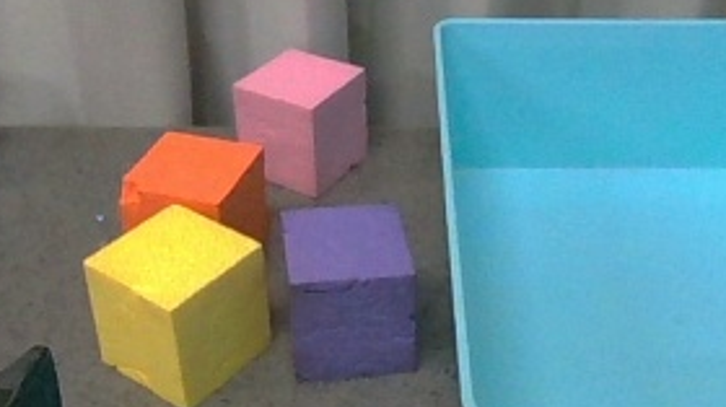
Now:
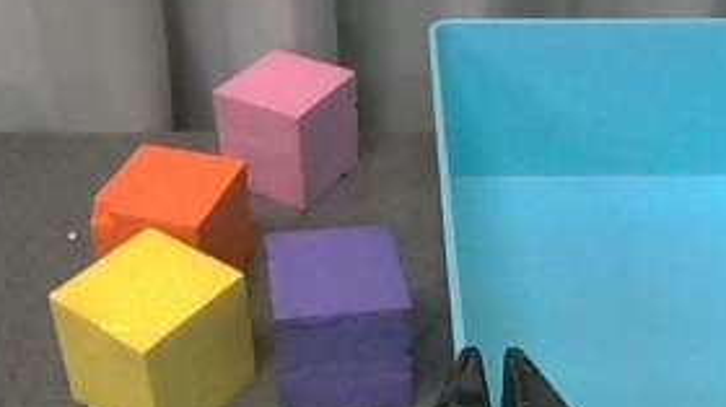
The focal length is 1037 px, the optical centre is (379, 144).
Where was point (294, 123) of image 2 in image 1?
[308, 114]
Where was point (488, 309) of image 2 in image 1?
[487, 288]
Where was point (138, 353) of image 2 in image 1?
[165, 311]
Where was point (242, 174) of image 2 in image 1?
[260, 159]
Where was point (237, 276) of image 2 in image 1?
[255, 246]
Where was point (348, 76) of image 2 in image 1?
[359, 72]
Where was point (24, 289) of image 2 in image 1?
[56, 265]
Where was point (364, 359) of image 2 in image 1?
[371, 323]
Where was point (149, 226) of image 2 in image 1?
[174, 203]
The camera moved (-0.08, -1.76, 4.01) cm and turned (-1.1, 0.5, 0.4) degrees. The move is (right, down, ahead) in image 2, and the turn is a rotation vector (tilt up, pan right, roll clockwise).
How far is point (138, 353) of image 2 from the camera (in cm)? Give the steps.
Same point in image 1: (165, 311)
Lens distortion: small
With the camera's turn undone = (165, 311) rotated by (1.1, -0.5, -0.4) degrees = (157, 292)
Parallax in y = 292 - 353 = -61 px
Pixels from centre = 292 - 144 = 148 px
Depth = (focal length · move down - pixels from centre · move ahead) / parallax = (1037 · (-1.76) - 148 · 4.01) / (-61) = (-1825.12 - 593.48) / (-61) = -2418.6 / (-61) = 39.6 cm
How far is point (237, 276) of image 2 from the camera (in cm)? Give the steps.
Same point in image 1: (255, 246)
Lens distortion: small
With the camera's turn undone = (255, 246) rotated by (1.1, -0.5, -0.4) degrees = (247, 227)
Parallax in y = 227 - 276 = -49 px
Pixels from centre = 227 - 144 = 83 px
Depth = (focal length · move down - pixels from centre · move ahead) / parallax = (1037 · (-1.76) - 83 · 4.01) / (-49) = (-1825.12 - 332.83) / (-49) = -2157.95 / (-49) = 44.0 cm
